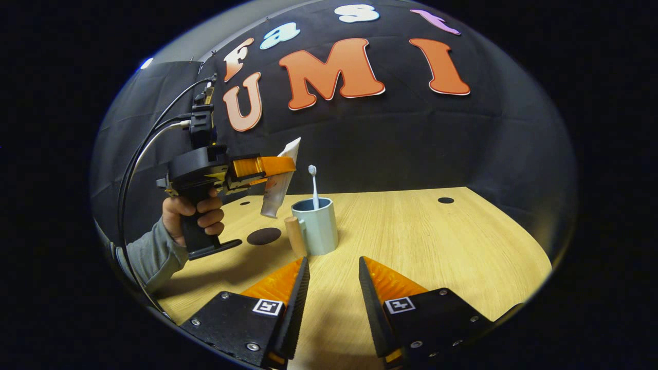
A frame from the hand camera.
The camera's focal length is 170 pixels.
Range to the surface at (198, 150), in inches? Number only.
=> 4.5
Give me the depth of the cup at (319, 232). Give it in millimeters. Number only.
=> 271
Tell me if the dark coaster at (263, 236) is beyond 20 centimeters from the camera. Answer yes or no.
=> yes
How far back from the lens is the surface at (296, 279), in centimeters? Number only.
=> 10.7
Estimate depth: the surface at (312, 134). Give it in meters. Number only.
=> 0.579
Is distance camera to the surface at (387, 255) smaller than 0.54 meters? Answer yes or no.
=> yes
